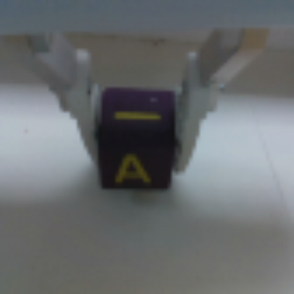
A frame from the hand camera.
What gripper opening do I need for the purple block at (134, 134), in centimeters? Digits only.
3.4
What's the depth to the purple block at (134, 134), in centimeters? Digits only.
17.0
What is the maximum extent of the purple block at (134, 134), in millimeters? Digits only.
52
